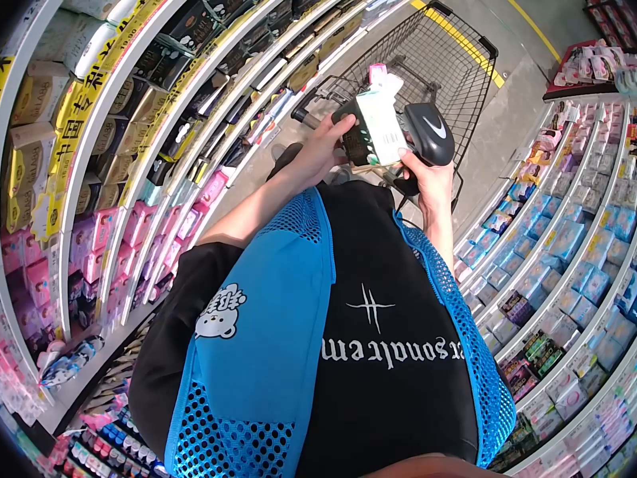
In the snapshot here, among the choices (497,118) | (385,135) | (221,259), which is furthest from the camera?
(497,118)

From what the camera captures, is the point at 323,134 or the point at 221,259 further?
the point at 323,134

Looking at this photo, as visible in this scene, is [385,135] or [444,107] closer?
[385,135]

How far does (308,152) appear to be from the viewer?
14.20 inches

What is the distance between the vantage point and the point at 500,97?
1215 millimetres

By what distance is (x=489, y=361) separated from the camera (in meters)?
0.21

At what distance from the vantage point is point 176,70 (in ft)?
1.25

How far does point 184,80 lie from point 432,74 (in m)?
0.99

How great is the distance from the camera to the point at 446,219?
0.35 metres

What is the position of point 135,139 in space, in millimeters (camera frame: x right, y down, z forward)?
(-432, -228, 421)

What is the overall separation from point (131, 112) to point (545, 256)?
61.02 inches

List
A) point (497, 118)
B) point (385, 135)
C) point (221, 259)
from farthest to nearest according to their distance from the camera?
point (497, 118)
point (385, 135)
point (221, 259)

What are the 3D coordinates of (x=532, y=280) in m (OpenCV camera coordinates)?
(0.965, 0.196, 0.791)

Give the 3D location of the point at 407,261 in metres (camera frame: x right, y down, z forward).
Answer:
(0.113, 0.029, 0.300)

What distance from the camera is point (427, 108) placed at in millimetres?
298

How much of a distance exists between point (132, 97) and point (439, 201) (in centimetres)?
62.5

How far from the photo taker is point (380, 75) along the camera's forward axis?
0.72 meters

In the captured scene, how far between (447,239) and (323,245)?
21.6cm

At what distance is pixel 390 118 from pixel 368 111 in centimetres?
4.2

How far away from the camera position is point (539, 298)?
741 mm

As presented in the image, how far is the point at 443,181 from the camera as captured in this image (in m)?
0.33

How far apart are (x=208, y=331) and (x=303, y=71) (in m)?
1.17

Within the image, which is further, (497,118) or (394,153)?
(497,118)
